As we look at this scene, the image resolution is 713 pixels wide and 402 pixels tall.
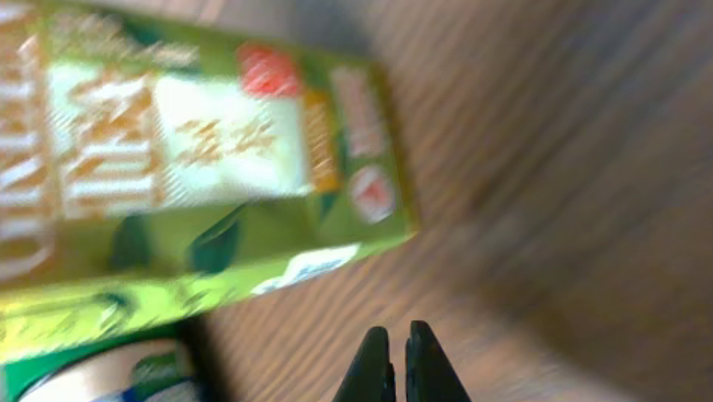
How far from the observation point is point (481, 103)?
4.79 inches

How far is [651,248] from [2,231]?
0.379ft

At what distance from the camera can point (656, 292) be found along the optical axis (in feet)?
0.32

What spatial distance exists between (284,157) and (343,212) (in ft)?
0.06

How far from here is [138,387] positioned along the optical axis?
0.619 feet

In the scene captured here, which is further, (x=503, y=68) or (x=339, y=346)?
(x=339, y=346)

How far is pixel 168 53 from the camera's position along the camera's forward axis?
98mm

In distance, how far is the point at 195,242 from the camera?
96 mm

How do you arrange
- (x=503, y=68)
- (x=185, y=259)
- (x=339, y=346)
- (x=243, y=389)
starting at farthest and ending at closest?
(x=243, y=389) → (x=339, y=346) → (x=503, y=68) → (x=185, y=259)

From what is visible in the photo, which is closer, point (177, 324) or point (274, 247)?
point (274, 247)

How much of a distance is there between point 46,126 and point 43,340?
0.117ft

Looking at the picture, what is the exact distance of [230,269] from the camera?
0.10 meters

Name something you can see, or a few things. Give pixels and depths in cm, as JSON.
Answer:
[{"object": "tea box", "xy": [136, 204], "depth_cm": 9.1}]

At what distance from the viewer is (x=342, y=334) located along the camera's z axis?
16.2cm

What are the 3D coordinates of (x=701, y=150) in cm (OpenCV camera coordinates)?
(6.6, -1.0, 8.9)

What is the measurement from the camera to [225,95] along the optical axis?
0.10 meters

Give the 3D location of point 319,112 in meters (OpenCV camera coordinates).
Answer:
(-0.009, -0.022, 0.122)

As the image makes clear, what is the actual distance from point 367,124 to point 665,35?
0.07 m
